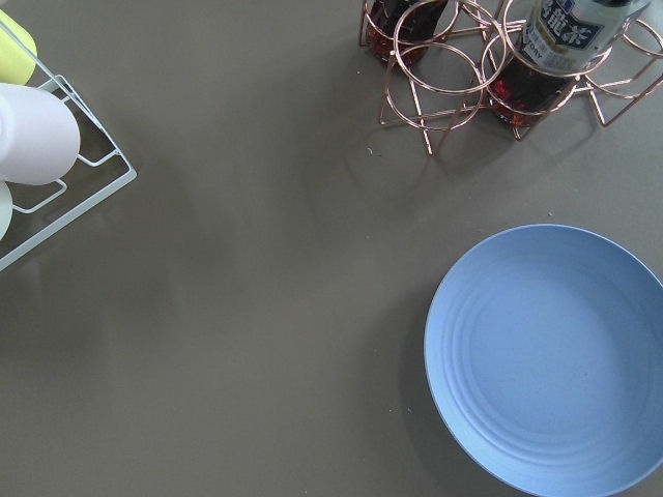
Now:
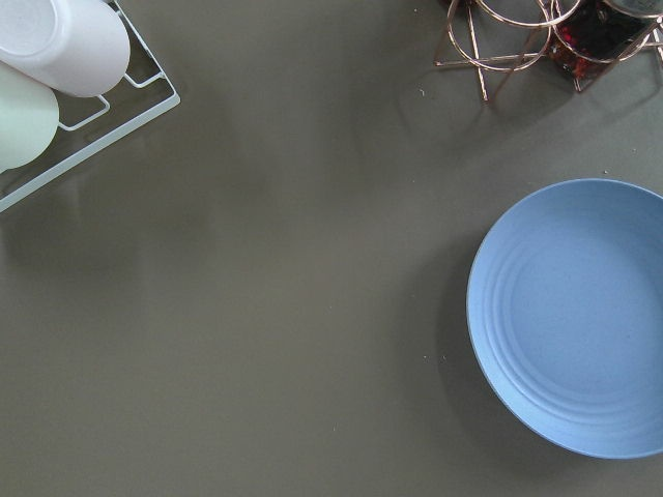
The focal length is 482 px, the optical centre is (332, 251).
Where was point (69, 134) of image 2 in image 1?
[28, 216]
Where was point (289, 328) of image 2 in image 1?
[254, 393]
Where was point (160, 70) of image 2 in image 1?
[115, 148]
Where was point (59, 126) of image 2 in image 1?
[16, 211]
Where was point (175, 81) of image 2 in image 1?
[131, 156]
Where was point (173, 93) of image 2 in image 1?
[129, 169]
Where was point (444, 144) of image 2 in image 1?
[394, 199]
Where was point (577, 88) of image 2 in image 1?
[517, 136]
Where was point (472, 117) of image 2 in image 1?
[419, 171]
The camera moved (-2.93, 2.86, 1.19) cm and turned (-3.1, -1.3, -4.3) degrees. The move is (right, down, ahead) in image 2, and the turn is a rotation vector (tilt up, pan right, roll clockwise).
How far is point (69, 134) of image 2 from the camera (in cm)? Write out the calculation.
In image 1: (28, 216)
Lens distortion: small
Without the rotation = (28, 216) rotated by (3.1, 1.3, 4.3) degrees = (46, 168)
Disparity in y = 168 − 134 = 34 px
Pixels from centre = 168 − 251 = -83 px
Depth = (focal length × move down − pixels from centre × move ahead) / disparity = (482 × 2.86 − (-83) × 1.19) / 34 = (1378.52 − (-98.77)) / 34 = 1477.29 / 34 = 43.4 cm
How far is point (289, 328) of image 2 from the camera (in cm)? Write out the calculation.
In image 1: (254, 393)
Lens distortion: small
Without the rotation = (254, 393) rotated by (3.1, 1.3, 4.3) degrees = (257, 359)
Disparity in x = 257 − 289 = -32 px
Pixels from centre = 257 − 332 = -75 px
Depth = (focal length × move right − pixels from centre × move ahead) / disparity = (482 × (-2.93) − (-75) × 1.19) / (-32) = (-1412.26 − (-89.25)) / (-32) = -1323.01 / (-32) = 41.3 cm
